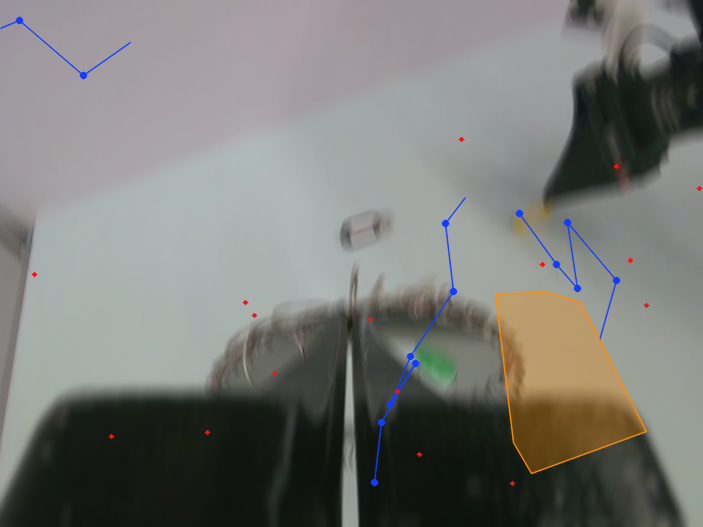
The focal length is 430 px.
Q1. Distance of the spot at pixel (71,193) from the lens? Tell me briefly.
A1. The depth is 64.8 centimetres.

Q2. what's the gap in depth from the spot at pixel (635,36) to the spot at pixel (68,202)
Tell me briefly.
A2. About 32.0 centimetres further away.

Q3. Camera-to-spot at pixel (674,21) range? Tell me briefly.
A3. About 68.0 centimetres from the camera.

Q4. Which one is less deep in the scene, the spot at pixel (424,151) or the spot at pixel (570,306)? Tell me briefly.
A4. The spot at pixel (570,306) is closer to the camera.

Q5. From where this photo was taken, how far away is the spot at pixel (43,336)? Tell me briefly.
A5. It's roughly 50.3 centimetres from the lens.

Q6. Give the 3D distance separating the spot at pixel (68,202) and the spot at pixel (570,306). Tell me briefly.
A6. Estimated: 70.6 centimetres.

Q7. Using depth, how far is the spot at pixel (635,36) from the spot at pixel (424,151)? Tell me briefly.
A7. Roughly 28.8 centimetres in a straight line.

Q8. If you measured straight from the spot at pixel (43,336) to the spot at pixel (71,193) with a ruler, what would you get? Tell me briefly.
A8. Best guess: 25.0 centimetres.

